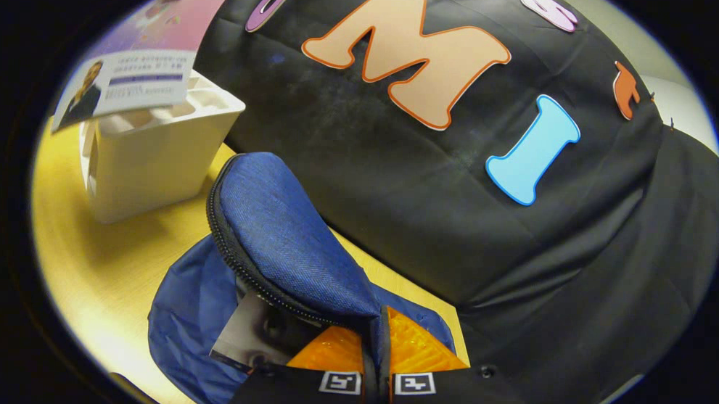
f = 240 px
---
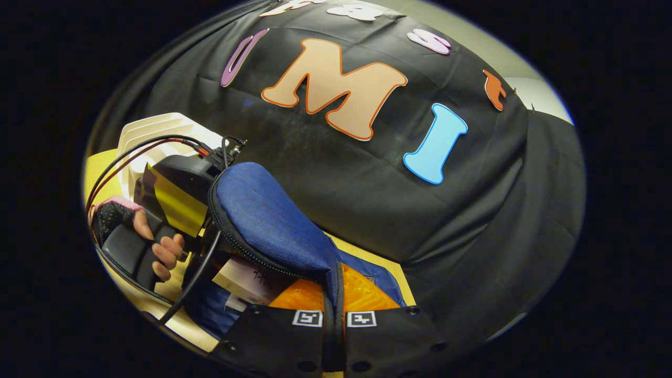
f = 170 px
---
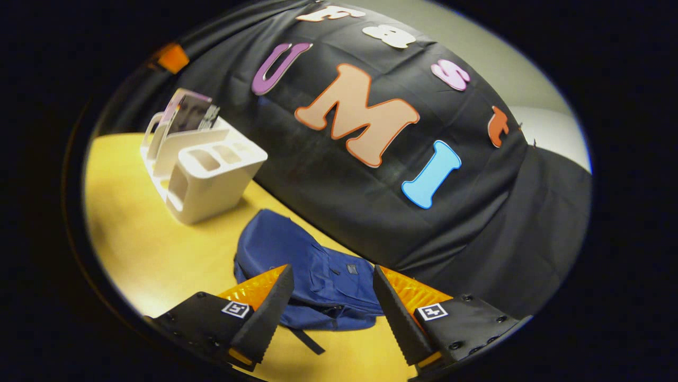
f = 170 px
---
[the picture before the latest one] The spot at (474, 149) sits 43.4 centimetres from the camera.
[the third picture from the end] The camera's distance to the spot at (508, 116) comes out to 38.3 centimetres.
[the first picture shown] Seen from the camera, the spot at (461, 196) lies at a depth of 46.7 centimetres.
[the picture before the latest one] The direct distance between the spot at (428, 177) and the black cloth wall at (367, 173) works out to 19.9 centimetres.
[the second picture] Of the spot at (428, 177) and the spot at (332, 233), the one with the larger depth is the spot at (332, 233).
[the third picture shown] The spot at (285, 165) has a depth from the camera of 58.3 centimetres.
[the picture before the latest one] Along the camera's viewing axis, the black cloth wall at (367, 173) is 48.5 centimetres out.
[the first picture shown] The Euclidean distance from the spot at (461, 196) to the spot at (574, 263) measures 47.9 centimetres.
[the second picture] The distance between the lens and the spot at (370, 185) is 49.6 centimetres.
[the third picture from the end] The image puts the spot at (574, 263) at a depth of 44.8 centimetres.
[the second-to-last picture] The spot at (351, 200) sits 51.8 centimetres from the camera.
